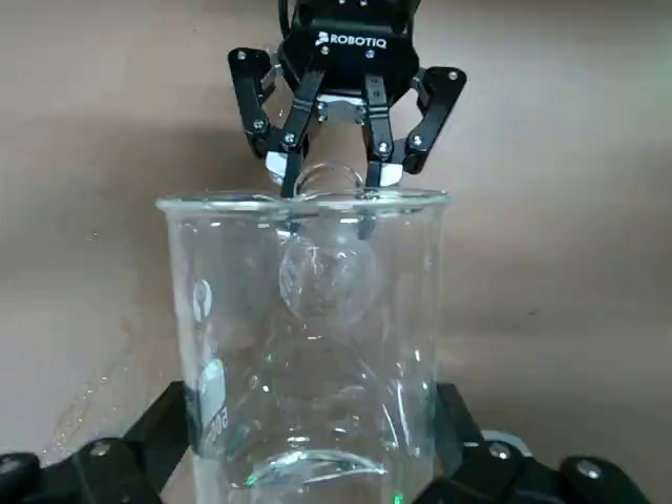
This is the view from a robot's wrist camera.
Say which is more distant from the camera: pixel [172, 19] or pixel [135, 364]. pixel [172, 19]
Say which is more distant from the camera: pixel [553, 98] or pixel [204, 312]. pixel [553, 98]
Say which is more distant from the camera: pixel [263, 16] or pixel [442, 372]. pixel [263, 16]
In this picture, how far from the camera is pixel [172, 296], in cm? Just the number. 34.6
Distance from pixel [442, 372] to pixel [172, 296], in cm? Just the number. 23.7
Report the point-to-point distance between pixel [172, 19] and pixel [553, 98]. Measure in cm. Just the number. 41.2
